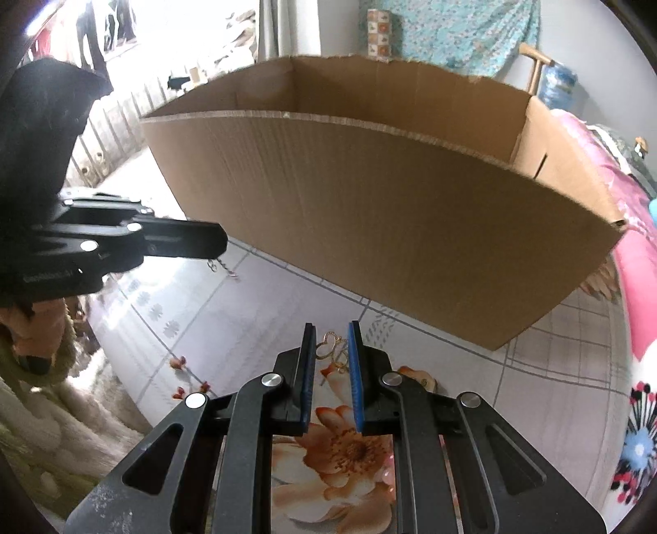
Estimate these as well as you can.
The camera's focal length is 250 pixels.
**Question:** Checking: how far is the gold openwork brooch at pixel 331,349 from my camera right now? Answer in cm.
**Answer:** About 14 centimeters

**Question:** What's the depth to the point at 324,125? Answer in cm.
**Answer:** About 7 centimeters

**Question:** which one closer to camera, the point at 325,197 or the point at 206,467?
**Answer:** The point at 206,467

